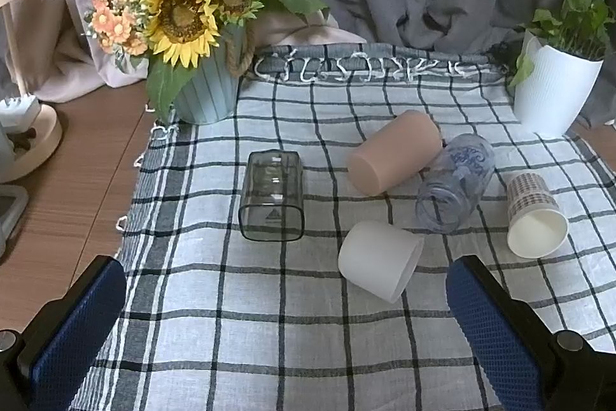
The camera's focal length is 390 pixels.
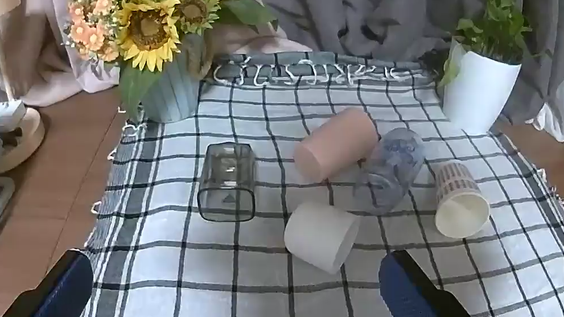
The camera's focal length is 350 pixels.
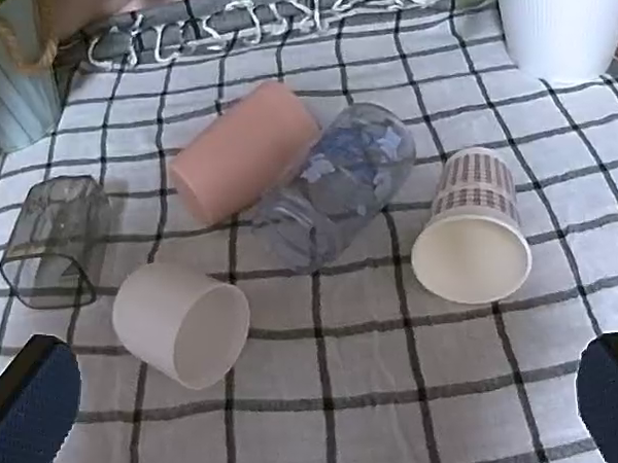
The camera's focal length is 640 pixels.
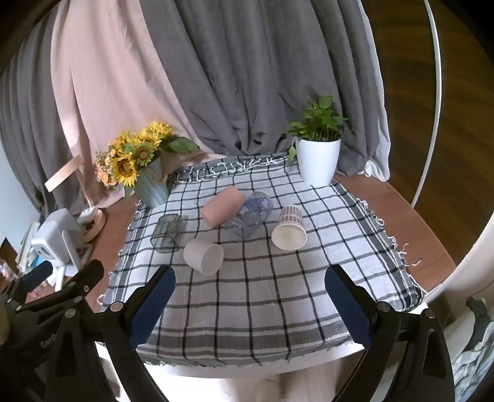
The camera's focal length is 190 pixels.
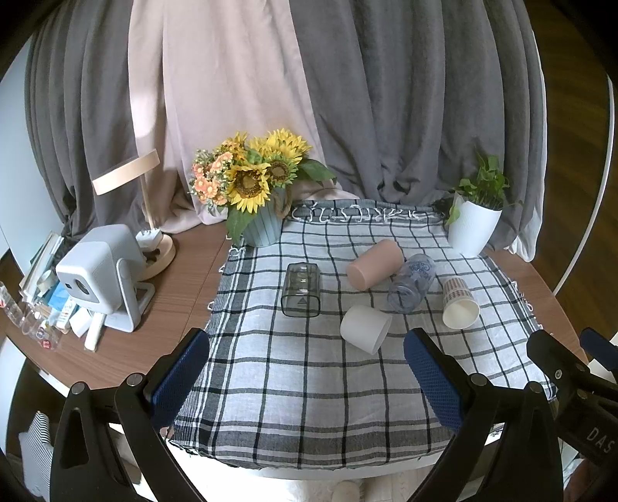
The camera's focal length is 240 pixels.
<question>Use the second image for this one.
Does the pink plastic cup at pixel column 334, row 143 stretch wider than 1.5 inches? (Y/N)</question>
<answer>Y</answer>
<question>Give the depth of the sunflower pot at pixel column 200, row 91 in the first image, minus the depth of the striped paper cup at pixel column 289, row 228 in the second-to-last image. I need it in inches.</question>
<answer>6</answer>
